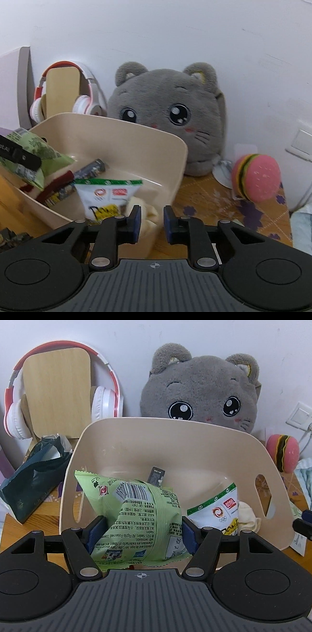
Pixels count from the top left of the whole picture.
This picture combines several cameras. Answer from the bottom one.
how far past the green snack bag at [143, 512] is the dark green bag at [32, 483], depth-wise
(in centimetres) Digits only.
12.6
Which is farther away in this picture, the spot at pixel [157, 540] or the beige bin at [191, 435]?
beige bin at [191, 435]
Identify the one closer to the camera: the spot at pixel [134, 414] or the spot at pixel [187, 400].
spot at pixel [187, 400]
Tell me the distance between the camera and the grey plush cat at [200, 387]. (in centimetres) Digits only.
27.7
